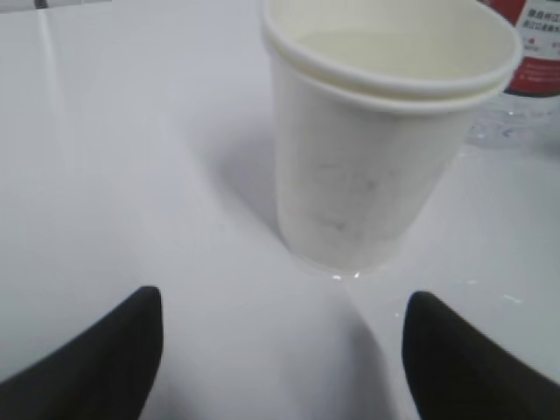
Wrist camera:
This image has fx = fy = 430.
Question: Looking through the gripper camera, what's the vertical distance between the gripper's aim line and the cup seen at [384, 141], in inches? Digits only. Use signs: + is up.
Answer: 1.8

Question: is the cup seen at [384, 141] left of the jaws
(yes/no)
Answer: no

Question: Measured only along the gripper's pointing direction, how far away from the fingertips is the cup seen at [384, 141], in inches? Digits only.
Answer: 0.5

